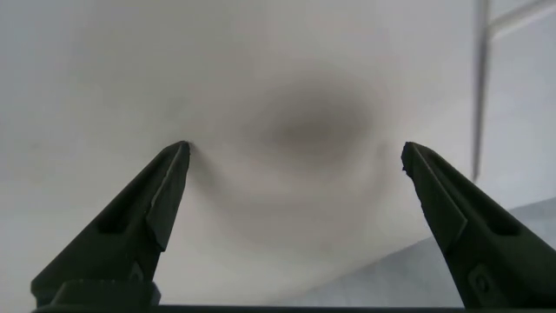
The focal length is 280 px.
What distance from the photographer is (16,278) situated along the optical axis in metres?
0.20

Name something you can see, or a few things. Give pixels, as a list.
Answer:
- door (287,70)

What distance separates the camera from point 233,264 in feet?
0.86
